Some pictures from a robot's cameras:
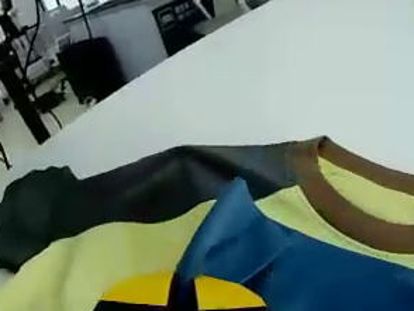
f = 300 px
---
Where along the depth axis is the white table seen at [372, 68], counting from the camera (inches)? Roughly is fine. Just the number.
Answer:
11
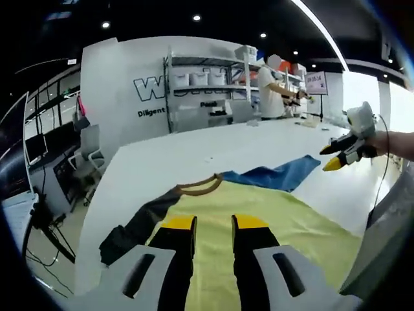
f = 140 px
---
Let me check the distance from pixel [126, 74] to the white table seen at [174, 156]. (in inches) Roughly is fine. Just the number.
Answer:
95
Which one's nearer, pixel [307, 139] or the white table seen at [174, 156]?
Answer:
white table seen at [174, 156]
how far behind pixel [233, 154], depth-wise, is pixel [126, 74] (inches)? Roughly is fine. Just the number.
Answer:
51
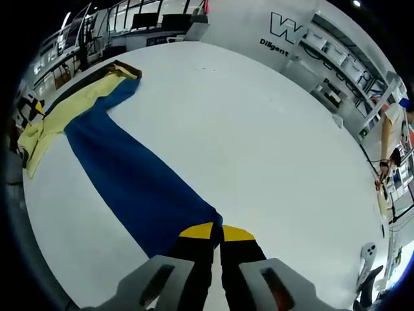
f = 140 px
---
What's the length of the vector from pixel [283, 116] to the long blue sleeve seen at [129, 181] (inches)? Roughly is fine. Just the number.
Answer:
14
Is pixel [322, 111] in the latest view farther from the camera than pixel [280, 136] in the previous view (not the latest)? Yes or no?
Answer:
no
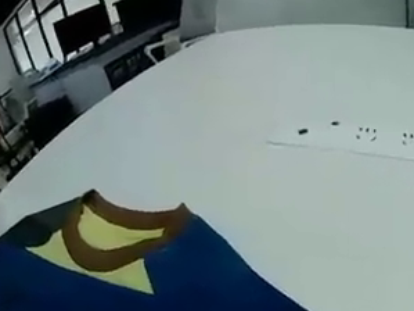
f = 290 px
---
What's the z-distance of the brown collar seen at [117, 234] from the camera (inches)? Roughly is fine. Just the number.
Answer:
9
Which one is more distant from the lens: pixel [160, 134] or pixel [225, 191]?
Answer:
pixel [160, 134]
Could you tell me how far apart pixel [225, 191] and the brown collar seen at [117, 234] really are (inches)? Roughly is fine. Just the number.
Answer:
4
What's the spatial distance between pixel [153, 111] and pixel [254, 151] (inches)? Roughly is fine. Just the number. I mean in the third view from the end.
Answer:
92
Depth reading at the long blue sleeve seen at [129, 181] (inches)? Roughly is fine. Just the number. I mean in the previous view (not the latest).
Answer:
5
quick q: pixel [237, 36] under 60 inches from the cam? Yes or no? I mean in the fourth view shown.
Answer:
yes
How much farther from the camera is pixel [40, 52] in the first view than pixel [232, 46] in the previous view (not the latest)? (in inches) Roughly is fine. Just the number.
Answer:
60
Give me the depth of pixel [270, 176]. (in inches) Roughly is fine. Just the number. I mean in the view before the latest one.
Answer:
7
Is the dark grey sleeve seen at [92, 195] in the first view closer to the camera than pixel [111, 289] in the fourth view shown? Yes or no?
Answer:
no
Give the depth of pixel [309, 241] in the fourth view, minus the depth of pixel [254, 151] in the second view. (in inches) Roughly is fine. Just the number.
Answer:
-17
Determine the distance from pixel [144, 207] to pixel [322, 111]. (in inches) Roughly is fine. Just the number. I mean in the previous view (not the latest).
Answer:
32
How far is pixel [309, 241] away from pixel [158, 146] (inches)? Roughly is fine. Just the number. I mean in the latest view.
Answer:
8
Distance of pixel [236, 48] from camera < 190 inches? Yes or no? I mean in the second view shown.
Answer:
yes
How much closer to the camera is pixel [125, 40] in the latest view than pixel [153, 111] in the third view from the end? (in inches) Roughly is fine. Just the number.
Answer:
14
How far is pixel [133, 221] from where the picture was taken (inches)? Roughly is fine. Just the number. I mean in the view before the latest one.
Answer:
4
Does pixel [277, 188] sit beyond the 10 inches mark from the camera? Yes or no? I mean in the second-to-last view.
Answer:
no
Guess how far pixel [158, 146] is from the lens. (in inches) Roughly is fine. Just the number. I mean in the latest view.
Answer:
13
